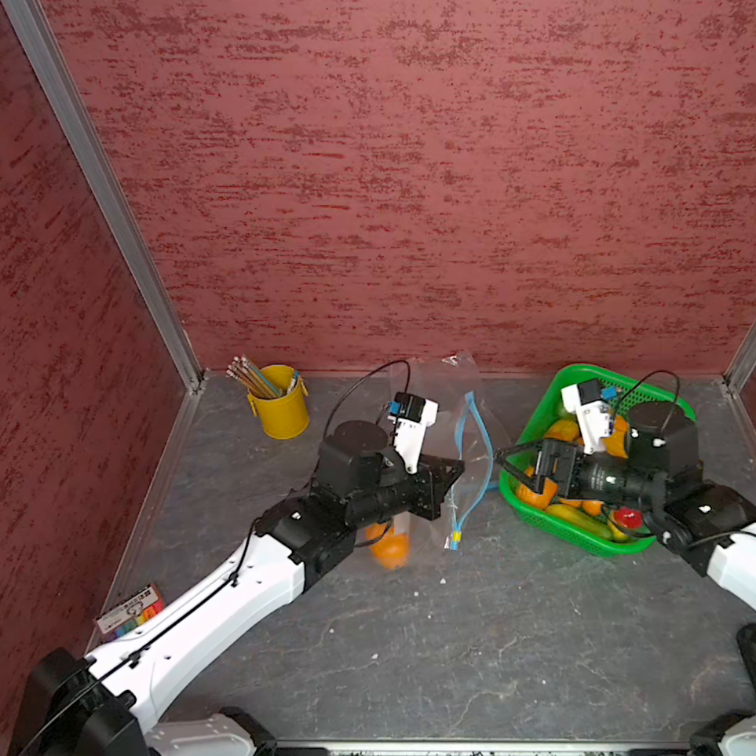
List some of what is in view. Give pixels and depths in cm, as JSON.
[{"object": "sticks in yellow cup", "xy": [239, 367], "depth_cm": 99.8}]
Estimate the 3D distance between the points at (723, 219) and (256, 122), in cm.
78.1
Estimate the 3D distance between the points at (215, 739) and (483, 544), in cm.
51.0
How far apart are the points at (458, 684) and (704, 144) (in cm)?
90.2
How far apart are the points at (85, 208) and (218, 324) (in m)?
0.319
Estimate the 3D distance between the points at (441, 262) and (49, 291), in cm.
61.6
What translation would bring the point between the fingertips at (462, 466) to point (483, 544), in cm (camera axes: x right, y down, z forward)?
4.5, 14.8, 22.0
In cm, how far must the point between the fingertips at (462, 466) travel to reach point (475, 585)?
27.2
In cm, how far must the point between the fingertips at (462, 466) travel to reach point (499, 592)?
28.1
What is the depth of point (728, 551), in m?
0.524
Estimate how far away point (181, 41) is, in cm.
77.6
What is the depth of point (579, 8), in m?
0.740
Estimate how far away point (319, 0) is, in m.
0.733
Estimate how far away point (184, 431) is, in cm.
117.2
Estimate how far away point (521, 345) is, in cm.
119.7
